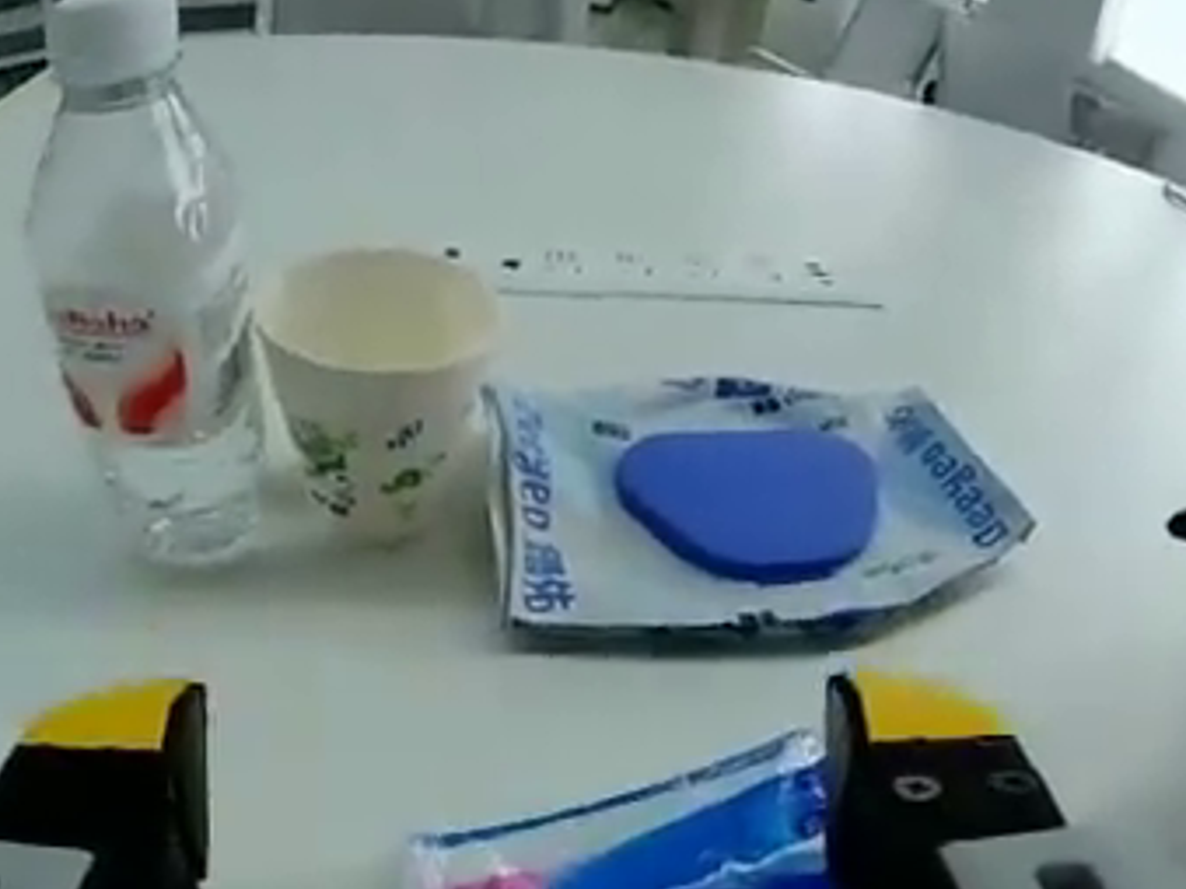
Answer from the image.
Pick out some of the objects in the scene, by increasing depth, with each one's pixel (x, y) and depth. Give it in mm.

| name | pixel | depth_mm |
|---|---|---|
| paper cup | [400, 292] | 231 |
| blue white plastic packet | [575, 561] | 236 |
| blue oval object | [746, 505] | 260 |
| white ruler | [743, 278] | 424 |

